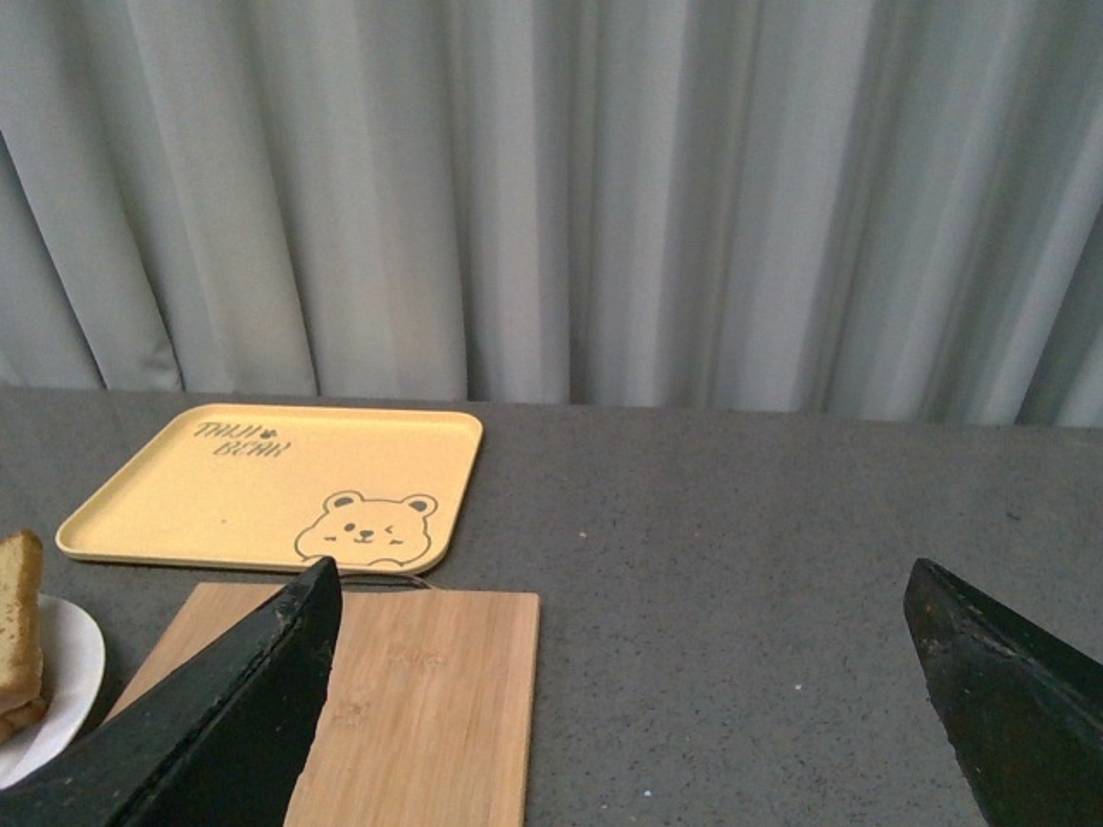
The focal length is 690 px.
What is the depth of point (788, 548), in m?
0.53
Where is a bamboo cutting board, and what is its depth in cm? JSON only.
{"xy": [423, 724], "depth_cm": 37.8}
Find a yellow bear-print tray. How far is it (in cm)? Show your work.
Location: (243, 486)
Edge pixels: (107, 482), (462, 494)
Size in pixels = sqrt((462 - 107)**2 + (494 - 482)**2) = 355 px
Physical size ~ 30.7 cm
Distance = focal length * physical size / size in pixels = 690 * 30.7 / 355 = 59.7 cm
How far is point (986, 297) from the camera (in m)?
0.67
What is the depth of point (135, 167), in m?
0.64
